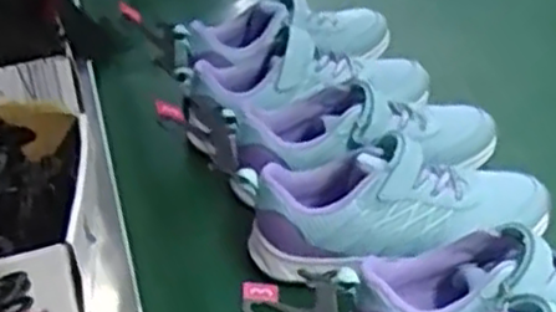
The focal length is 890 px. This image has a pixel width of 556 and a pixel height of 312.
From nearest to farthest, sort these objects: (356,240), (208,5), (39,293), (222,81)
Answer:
(39,293)
(356,240)
(222,81)
(208,5)

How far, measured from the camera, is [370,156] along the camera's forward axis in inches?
27.38

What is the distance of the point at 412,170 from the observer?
0.671 m

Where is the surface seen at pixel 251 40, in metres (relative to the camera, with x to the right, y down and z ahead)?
(-0.026, -0.117, 0.920)

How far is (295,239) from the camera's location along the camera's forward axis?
68.8 cm

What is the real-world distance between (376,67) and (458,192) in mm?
222

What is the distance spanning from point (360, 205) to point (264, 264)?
9.1 centimetres

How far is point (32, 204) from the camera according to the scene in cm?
65.5

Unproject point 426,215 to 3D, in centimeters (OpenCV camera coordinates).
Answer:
(11.3, 4.5, 67.3)

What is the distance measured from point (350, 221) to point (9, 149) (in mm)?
258

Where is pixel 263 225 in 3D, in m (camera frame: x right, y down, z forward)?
(-0.011, 0.054, 0.695)

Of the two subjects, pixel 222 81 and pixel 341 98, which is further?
pixel 222 81

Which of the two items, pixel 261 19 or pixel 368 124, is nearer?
pixel 368 124

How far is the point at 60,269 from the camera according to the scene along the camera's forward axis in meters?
0.570

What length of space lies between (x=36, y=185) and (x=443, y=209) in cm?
30.7

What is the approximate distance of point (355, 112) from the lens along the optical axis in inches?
29.19

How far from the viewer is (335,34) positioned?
3.097 feet

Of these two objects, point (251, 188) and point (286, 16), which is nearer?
point (251, 188)

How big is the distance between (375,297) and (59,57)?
1.243 feet

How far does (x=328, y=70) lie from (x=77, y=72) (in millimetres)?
231

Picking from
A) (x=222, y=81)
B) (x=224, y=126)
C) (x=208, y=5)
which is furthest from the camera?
(x=208, y=5)

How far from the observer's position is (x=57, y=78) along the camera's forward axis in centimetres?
82.9

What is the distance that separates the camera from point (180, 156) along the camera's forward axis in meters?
0.882
